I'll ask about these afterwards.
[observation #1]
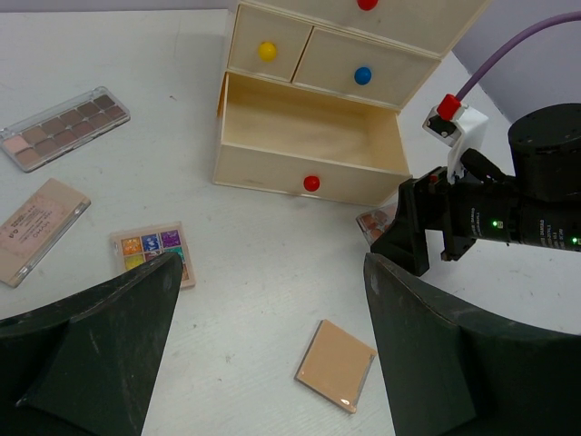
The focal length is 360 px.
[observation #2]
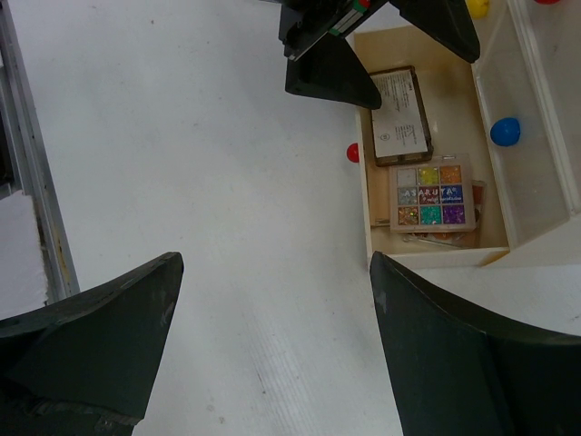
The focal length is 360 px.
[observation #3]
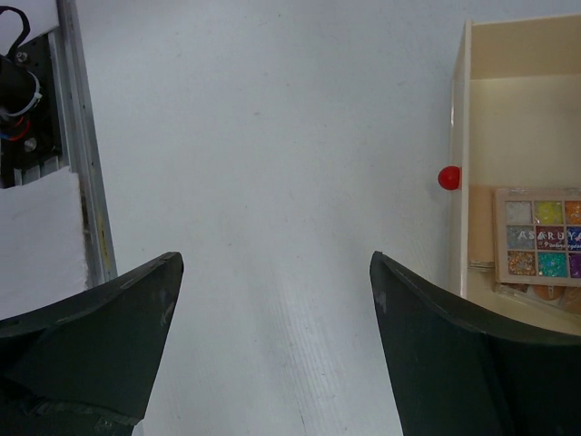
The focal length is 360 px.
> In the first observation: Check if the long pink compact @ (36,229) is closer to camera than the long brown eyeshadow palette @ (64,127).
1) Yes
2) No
1
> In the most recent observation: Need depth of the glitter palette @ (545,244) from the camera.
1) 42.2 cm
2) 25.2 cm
2
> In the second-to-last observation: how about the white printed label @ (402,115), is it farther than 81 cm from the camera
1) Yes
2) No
2
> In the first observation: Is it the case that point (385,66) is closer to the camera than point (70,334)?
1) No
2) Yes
1
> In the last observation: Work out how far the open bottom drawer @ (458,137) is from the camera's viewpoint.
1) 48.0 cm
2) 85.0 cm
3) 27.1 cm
3
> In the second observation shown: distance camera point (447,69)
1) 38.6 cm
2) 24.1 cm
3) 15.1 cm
1
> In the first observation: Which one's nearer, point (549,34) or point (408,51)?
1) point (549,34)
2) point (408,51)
2
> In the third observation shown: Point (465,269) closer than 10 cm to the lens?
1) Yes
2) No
2
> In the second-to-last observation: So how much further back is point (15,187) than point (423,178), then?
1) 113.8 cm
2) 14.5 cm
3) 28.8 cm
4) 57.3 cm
2
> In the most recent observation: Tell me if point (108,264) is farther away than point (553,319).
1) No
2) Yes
2
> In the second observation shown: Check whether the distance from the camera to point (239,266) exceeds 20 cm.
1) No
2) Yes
2
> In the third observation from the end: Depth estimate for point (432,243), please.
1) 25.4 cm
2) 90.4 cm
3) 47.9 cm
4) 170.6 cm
3
